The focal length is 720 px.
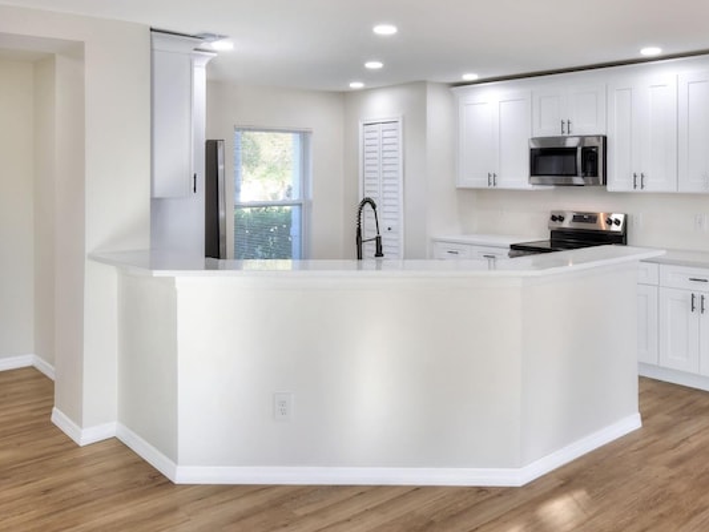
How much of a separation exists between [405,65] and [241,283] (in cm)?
281

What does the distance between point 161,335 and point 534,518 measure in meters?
1.89

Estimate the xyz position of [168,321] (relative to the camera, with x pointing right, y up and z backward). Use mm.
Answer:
(-873, -259, -3414)

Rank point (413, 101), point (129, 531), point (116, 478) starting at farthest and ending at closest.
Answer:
point (413, 101) > point (116, 478) > point (129, 531)

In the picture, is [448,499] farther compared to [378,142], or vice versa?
[378,142]

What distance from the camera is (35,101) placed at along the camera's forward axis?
5.33 metres

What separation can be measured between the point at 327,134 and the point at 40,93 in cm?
269

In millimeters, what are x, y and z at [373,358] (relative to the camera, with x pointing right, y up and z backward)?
(86, -423, -3296)

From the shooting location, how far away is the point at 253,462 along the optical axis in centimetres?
336

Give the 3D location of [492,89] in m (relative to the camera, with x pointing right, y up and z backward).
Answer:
(1.19, 1.52, -6.14)

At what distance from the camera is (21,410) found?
450 centimetres

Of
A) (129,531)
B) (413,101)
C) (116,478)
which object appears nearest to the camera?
(129,531)

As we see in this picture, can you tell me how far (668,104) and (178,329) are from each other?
376 cm

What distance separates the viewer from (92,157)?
3.86m

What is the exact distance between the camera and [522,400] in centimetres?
329

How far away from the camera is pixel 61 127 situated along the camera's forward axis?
4.10 metres

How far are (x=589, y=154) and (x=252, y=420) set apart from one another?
3.52m

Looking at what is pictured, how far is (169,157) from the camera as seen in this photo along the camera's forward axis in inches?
168

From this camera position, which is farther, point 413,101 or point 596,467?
point 413,101

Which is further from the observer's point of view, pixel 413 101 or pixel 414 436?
pixel 413 101

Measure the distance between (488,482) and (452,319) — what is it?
2.49 feet

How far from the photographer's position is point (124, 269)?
3.69 metres

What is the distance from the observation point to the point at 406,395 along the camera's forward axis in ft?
10.8
